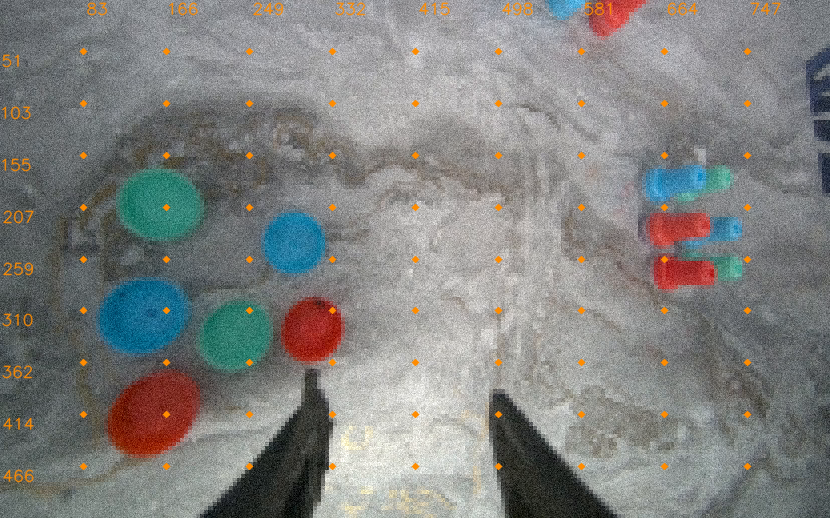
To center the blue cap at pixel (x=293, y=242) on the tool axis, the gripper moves 0.05m to the left and 0.03m up.
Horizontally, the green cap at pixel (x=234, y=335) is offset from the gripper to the left.
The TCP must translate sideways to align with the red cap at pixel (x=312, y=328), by 0.04m to the left.
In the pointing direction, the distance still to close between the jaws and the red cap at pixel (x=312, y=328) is 0.04m.
